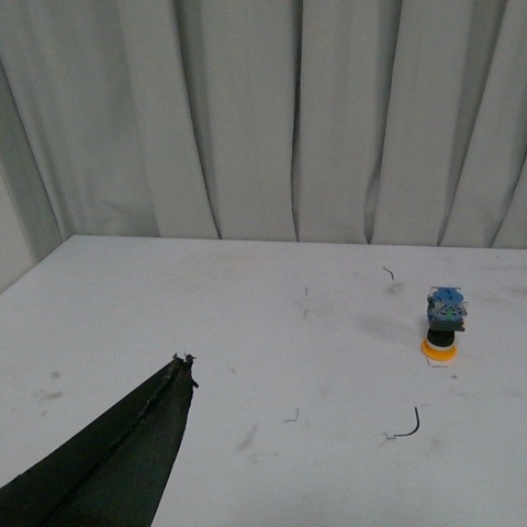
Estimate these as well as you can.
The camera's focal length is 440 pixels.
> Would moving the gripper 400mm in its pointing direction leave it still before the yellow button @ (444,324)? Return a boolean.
False
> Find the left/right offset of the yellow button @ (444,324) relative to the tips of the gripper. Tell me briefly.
From here, 115mm right.
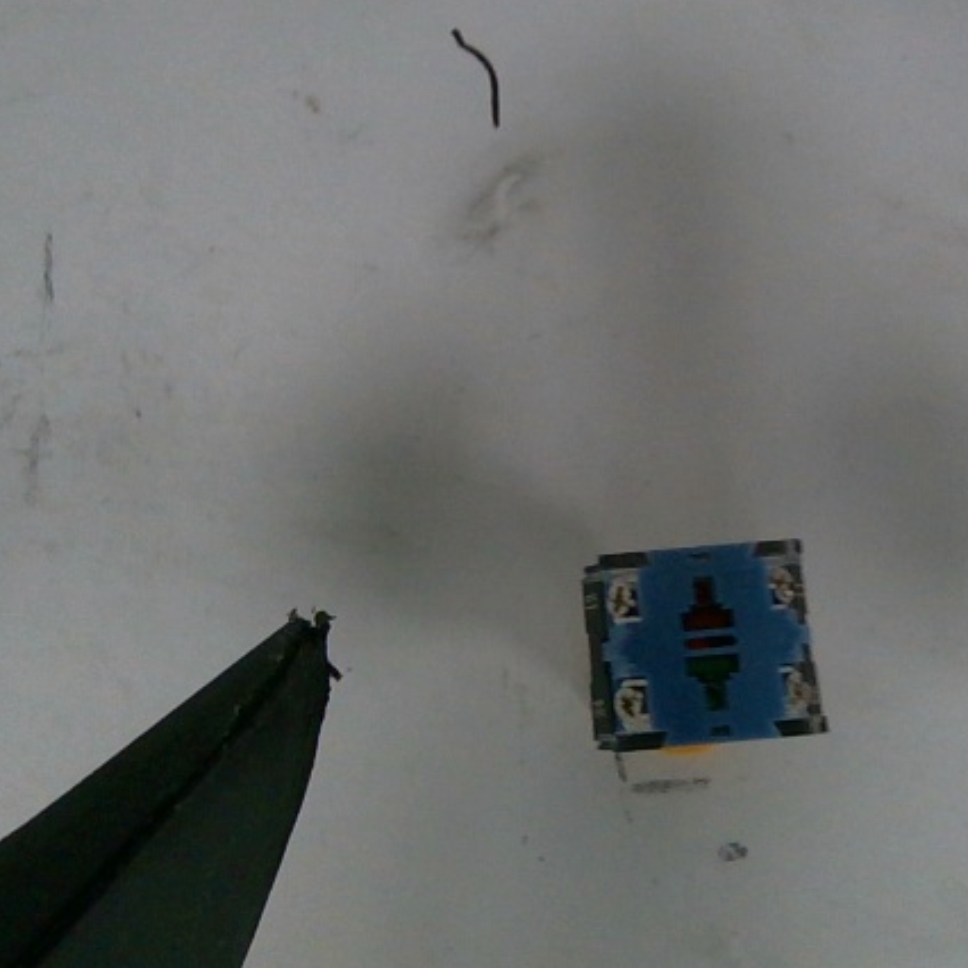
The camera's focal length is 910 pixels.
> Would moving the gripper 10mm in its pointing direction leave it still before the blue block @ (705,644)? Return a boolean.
True
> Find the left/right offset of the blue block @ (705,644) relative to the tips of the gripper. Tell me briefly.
From here, 6mm right.
